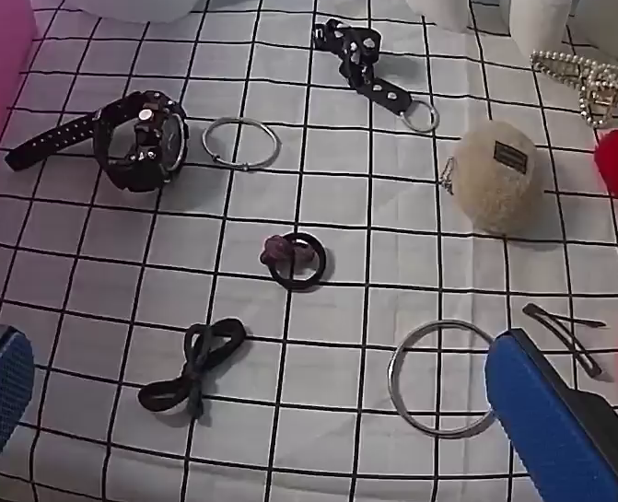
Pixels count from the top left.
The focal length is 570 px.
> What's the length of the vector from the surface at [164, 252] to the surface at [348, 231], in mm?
Around 120mm.
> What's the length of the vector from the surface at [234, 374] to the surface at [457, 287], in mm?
Around 149mm.
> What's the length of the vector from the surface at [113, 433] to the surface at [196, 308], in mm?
Around 93mm.
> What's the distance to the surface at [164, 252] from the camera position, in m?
Around 0.358m.
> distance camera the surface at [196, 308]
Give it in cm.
Around 34.4cm.
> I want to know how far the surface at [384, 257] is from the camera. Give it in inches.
Around 14.2in.
